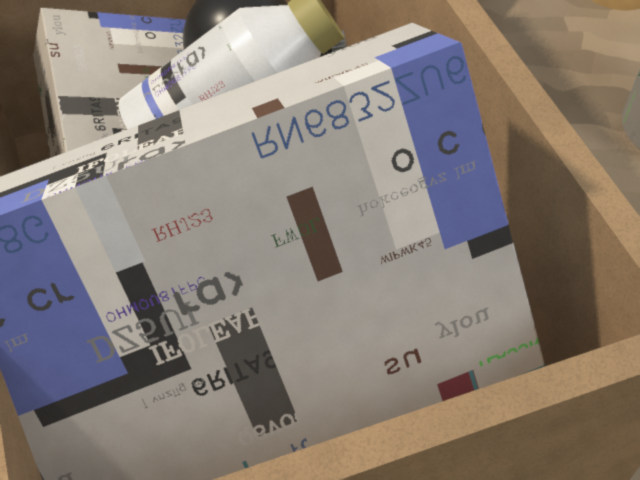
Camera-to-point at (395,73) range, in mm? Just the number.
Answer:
298
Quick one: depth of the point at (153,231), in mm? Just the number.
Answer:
302
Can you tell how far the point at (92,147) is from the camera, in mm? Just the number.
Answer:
336
